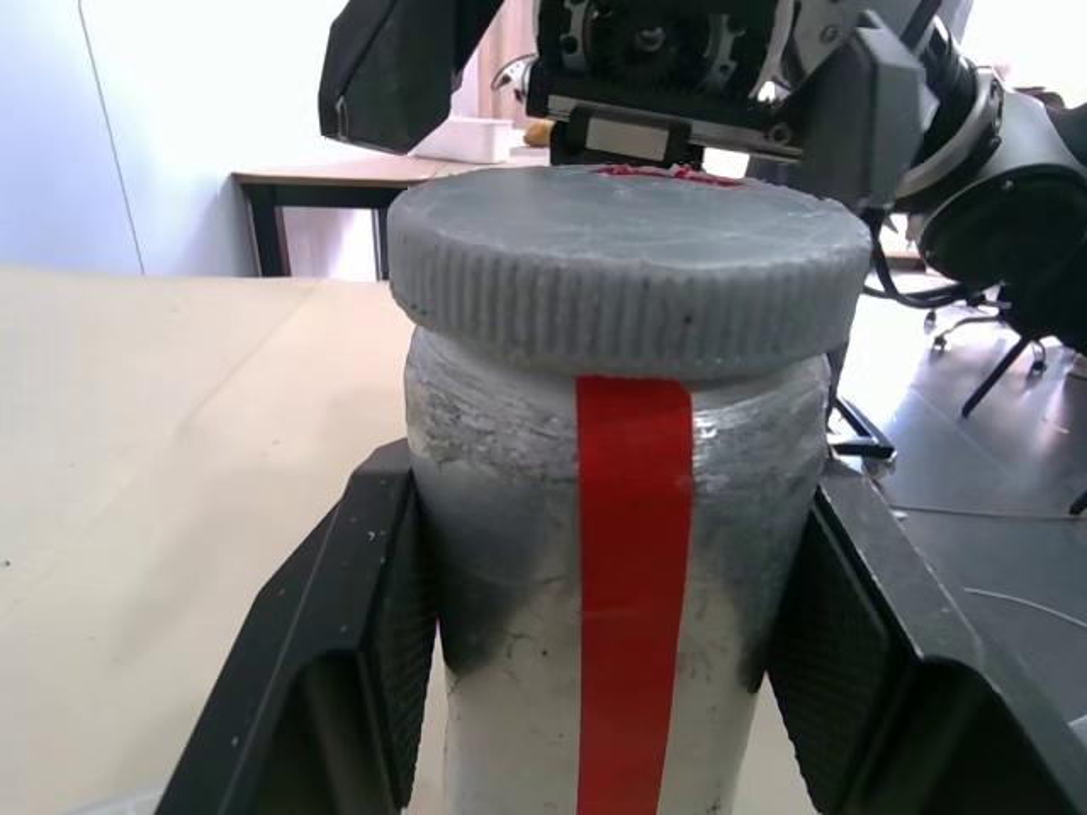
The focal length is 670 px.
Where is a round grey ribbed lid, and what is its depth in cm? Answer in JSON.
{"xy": [574, 270], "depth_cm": 5.5}
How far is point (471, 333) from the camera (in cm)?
6.0
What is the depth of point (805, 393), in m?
0.064
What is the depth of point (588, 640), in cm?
6.7
